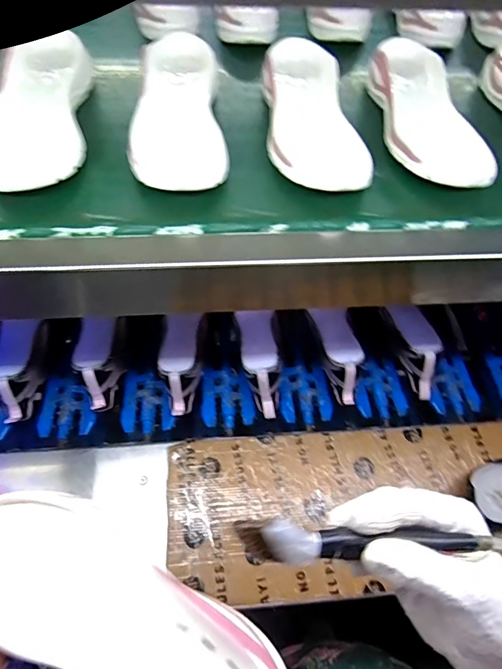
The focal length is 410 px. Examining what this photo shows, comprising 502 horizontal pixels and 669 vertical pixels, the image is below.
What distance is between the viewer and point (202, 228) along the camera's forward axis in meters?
0.39

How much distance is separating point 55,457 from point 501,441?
2.371 feet

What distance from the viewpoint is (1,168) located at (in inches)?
15.23

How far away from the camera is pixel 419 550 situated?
0.25 m

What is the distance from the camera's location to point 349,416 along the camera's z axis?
893 millimetres

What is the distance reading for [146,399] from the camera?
712 millimetres

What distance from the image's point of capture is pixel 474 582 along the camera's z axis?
9.56 inches

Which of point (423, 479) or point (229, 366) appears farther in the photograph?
point (229, 366)

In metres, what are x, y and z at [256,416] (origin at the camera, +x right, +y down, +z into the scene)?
(0.010, 0.144, 0.721)

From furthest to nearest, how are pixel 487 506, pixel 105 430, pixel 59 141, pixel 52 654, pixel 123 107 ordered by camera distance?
1. pixel 105 430
2. pixel 487 506
3. pixel 123 107
4. pixel 59 141
5. pixel 52 654

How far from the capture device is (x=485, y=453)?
2.189ft

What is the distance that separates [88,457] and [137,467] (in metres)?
0.09

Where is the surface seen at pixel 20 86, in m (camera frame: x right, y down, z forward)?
(-0.244, -0.262, 0.438)

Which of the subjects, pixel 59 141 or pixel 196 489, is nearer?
pixel 59 141

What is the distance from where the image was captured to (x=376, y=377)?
2.484ft

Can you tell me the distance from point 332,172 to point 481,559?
1.131ft

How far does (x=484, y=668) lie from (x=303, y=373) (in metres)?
0.53

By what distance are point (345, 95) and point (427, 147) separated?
0.16m

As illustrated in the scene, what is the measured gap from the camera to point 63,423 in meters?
0.68

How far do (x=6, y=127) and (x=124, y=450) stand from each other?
1.488ft

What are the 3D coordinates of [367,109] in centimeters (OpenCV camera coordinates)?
(14.1, -27.4, 50.5)

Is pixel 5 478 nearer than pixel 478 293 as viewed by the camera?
Yes

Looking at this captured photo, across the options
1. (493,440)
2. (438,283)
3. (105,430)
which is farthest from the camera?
(105,430)
